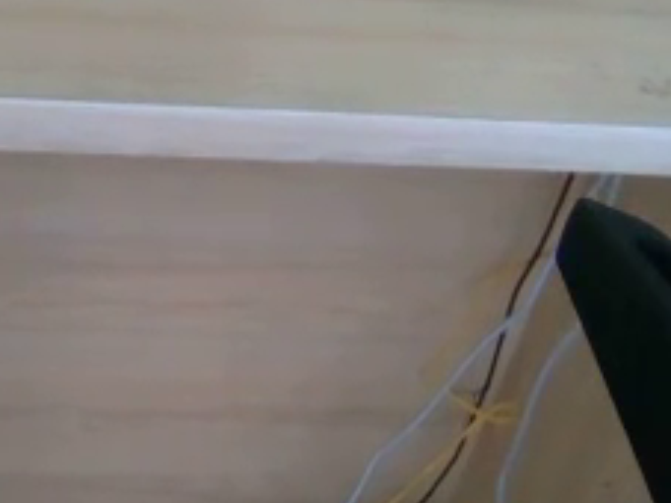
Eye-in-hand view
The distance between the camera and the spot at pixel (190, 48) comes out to 0.352 m.
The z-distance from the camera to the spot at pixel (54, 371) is 1.003 m.
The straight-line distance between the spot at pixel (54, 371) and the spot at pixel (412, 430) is 0.423 m.
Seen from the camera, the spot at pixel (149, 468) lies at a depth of 1.130 m.
